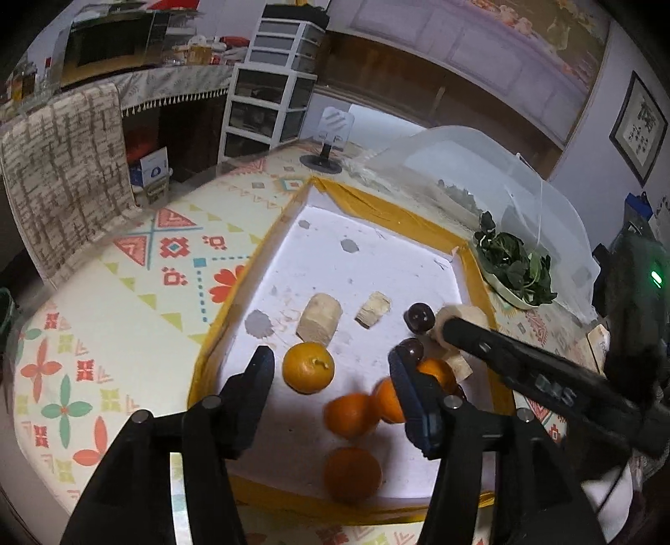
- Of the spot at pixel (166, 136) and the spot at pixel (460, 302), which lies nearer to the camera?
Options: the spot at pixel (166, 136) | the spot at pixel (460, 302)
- the spot at pixel (460, 302)
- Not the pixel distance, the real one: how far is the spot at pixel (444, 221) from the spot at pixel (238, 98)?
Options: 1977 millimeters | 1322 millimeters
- 1322 millimeters
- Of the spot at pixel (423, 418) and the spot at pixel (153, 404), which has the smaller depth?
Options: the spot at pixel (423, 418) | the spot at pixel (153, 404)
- the spot at pixel (423, 418)
